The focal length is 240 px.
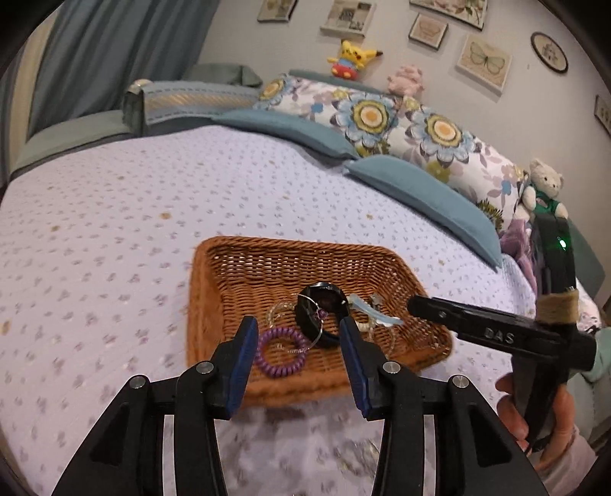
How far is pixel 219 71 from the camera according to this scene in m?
1.30

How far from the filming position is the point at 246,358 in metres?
0.09

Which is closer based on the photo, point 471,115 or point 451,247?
point 451,247

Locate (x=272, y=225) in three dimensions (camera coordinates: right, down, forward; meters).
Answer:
(-0.051, -0.065, 0.425)

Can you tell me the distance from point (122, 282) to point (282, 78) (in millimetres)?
1304

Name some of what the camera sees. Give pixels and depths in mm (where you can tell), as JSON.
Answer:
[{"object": "light blue clip", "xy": [375, 313], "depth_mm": 271}, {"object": "black band", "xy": [307, 318]}, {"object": "brown wicker basket", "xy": [214, 290]}, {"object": "purple spiral hair tie", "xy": [281, 353]}, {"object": "folded blanket", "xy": [191, 103], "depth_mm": 802}]

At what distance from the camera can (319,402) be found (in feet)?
0.68

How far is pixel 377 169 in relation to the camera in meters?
0.72

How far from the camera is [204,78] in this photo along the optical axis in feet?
4.44

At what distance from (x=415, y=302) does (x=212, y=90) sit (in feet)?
4.03

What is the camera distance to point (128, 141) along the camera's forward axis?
2.000 ft

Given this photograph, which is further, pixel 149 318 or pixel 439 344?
pixel 439 344

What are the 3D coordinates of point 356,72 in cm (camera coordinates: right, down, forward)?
(30.4, -103.3, 96.2)

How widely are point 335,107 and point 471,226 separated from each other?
2.435 feet

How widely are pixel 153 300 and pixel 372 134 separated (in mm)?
997

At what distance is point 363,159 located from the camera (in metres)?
0.76

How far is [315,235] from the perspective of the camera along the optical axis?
1.440ft

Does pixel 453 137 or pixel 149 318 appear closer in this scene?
pixel 149 318
